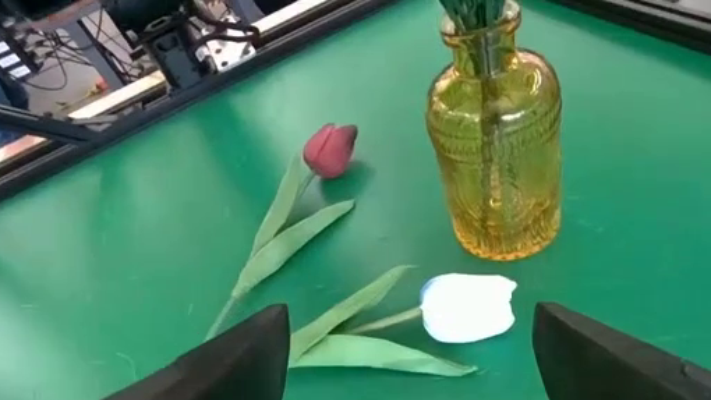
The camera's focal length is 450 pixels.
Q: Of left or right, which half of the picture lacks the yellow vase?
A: Left
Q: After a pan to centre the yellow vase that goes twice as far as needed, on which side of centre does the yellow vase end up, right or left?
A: Left
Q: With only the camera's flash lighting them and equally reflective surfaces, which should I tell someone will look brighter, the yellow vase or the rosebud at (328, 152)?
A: The yellow vase
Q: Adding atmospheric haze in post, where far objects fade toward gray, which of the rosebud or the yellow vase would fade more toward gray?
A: The rosebud
